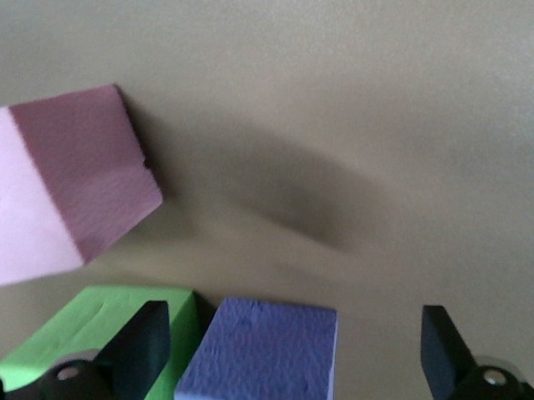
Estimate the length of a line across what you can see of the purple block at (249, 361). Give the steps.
True size ≈ 5.9 cm
Edge pixels: (191, 361), (333, 361)
Size in pixels = 333 − 191 = 142 px
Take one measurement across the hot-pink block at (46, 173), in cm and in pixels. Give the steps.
True size ≈ 5.9 cm
Edge pixels: (29, 103), (69, 268)
Size in pixels = √((69 − 29)² + (268 − 103)²) = 170 px
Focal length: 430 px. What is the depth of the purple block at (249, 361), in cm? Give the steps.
Depth = focal length × true size / size in pixels = 430 × 5.9 / 142 = 17.9 cm
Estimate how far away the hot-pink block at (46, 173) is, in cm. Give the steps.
Depth = focal length × true size / size in pixels = 430 × 5.9 / 170 = 14.9 cm
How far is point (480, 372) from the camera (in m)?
0.107
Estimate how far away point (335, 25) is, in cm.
17.4
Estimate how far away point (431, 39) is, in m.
0.171
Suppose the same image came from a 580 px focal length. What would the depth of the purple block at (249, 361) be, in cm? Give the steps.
Depth = focal length × true size / size in pixels = 580 × 5.9 / 142 = 24.1 cm
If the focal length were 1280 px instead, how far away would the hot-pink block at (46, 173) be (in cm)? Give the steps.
Depth = focal length × true size / size in pixels = 1280 × 5.9 / 170 = 44.4 cm
